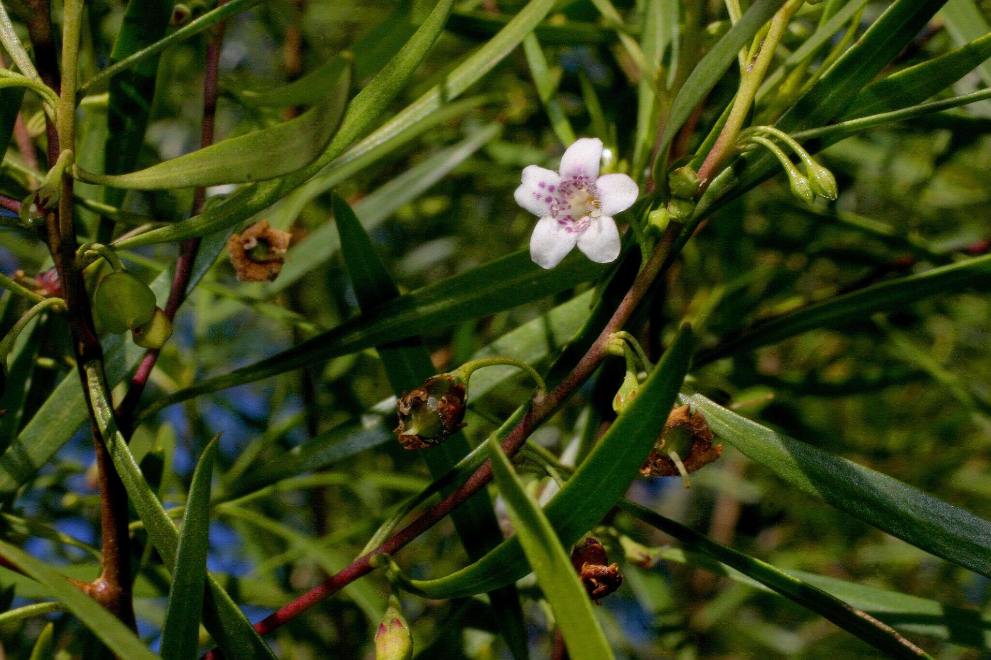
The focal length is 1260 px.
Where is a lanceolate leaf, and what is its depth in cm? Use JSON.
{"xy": [415, 316], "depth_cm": 13.6}
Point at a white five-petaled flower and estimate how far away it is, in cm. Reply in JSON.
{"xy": [575, 206], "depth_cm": 13.3}
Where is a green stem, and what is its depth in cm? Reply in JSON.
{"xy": [496, 361], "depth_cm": 12.2}
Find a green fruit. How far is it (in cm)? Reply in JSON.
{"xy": [123, 302], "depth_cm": 12.0}
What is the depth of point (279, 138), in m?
0.105
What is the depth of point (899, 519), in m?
0.113
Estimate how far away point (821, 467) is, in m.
0.115
